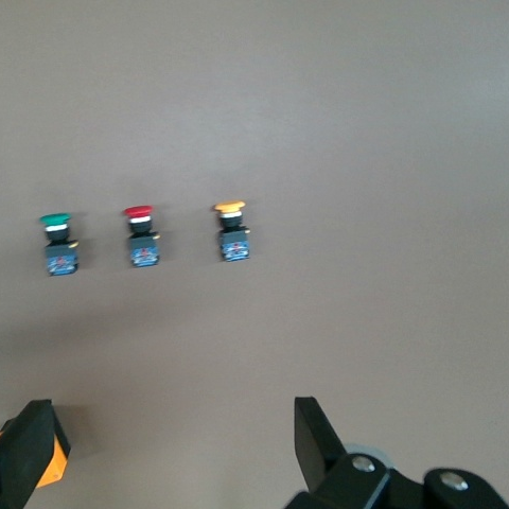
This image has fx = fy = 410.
Seen from the wrist camera, if the arm fetches the red-capped button at (142, 211) and brings it back to the gripper's starting point, is the trip back a move to the left?

no

Counting sideways only, which of the yellow cap at (225, 207) or the red-capped button at (142, 211) sits farther from the right side of the frame?

the red-capped button

